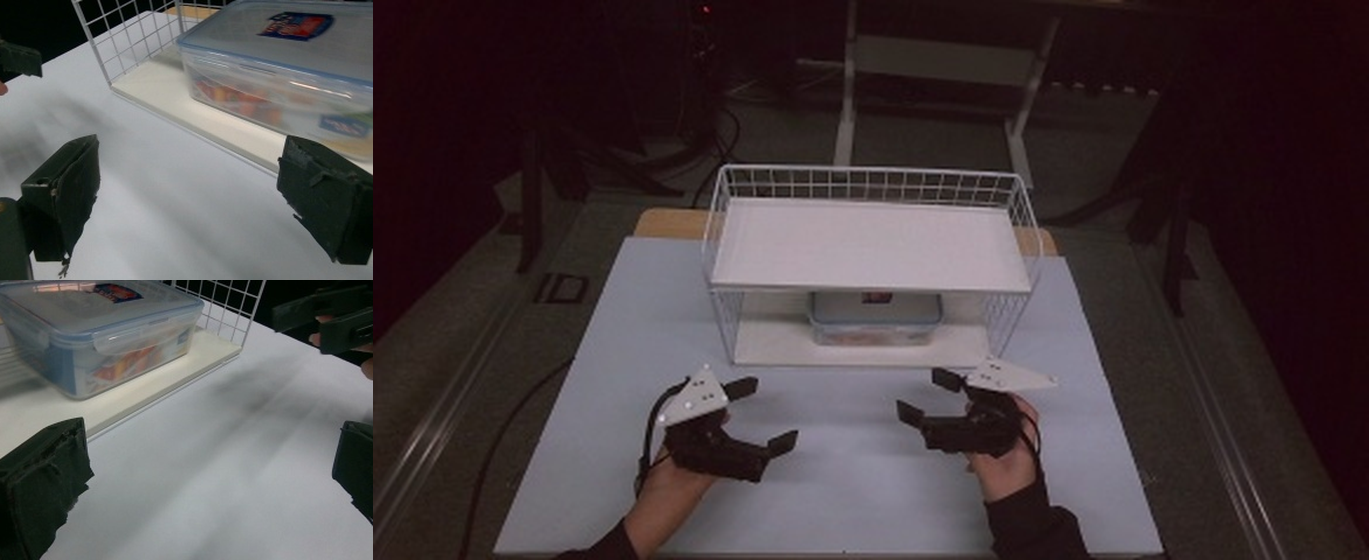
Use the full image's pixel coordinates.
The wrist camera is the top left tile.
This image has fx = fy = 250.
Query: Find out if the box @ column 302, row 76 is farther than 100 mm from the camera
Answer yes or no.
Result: yes
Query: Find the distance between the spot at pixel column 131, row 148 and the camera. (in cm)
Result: 26.7 cm
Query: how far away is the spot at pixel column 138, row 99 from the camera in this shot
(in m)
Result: 0.311 m
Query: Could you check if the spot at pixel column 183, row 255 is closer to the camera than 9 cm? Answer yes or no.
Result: no
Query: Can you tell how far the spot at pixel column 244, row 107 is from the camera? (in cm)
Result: 23.7 cm
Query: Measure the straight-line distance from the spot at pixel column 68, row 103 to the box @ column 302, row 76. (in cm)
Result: 30.7 cm
